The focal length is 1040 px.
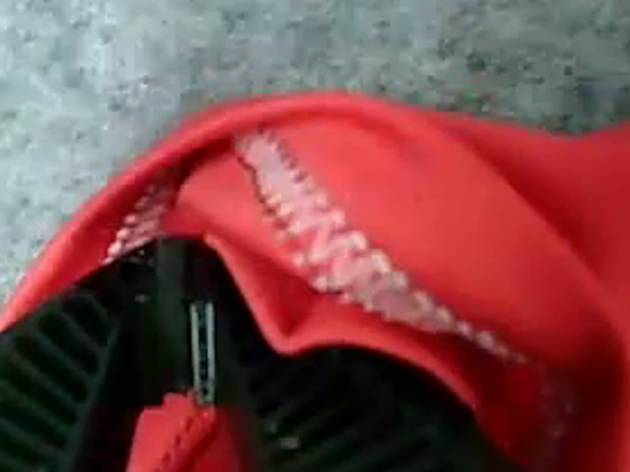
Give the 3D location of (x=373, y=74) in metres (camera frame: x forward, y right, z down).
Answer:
(0.114, 0.006, -0.018)

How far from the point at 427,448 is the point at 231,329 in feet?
0.085

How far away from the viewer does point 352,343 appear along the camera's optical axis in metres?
0.110

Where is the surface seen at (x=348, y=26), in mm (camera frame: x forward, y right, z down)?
(111, 4, -23)

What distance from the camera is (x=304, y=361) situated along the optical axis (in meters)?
0.108

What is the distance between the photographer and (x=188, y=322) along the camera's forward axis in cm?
11.9

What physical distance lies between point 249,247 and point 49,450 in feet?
0.113

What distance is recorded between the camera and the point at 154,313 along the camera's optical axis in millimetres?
119

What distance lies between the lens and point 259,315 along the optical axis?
11.2 cm

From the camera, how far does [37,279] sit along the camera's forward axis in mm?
123

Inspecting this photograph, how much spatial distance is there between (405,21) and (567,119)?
0.022 metres

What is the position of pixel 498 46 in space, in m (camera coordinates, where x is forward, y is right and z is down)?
(0.114, 0.020, -0.021)

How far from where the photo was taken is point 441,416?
3.97 inches

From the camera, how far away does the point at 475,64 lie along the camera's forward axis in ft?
0.376

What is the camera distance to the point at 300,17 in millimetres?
110
